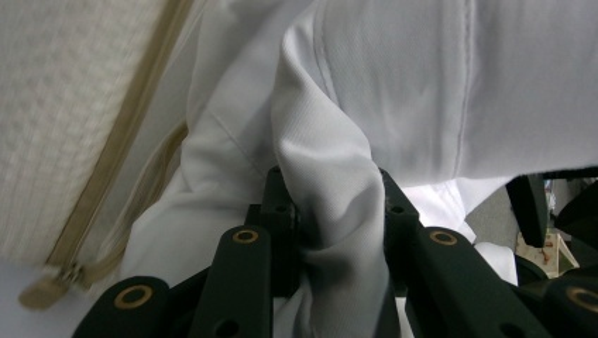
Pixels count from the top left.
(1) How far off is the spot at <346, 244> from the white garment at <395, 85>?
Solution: 5.8 cm
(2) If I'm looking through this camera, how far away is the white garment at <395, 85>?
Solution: 10.3 cm
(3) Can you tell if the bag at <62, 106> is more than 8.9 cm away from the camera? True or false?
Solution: true
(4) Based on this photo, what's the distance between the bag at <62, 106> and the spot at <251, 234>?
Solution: 11.6 cm
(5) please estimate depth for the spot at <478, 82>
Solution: 11.4 cm
